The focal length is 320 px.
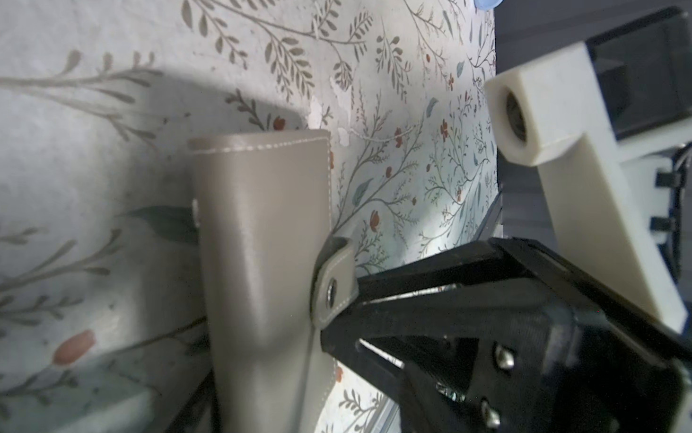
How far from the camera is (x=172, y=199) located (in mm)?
85

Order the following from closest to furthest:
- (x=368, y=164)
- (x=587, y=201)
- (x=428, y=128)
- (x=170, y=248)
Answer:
(x=170, y=248), (x=587, y=201), (x=368, y=164), (x=428, y=128)

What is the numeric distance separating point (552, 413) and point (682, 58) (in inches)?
4.06

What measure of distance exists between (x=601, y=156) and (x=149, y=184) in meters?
0.13

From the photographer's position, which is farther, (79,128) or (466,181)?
(466,181)

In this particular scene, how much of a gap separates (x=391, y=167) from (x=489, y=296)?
0.11 meters

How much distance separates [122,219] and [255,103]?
5.6 cm

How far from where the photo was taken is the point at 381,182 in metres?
0.19

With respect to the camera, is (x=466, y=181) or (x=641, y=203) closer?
(x=641, y=203)

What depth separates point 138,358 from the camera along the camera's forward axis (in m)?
0.08

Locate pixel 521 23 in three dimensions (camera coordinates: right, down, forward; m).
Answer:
(0.253, -0.265, 0.483)

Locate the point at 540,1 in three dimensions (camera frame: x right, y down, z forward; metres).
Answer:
(0.270, -0.283, 0.465)

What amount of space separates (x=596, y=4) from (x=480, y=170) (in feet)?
0.84

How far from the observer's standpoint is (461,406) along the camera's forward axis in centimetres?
13.1

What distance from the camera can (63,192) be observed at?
0.209 feet

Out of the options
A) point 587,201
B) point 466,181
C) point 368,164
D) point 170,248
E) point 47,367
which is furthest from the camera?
point 466,181

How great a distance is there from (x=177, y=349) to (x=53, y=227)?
45mm

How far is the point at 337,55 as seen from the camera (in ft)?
0.48

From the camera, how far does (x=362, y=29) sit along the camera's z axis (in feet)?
0.54

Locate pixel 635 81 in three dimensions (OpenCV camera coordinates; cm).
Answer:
(8.2, -3.7, 9.9)

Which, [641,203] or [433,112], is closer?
[641,203]

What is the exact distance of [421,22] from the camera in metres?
0.23

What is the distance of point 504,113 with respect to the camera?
125 millimetres
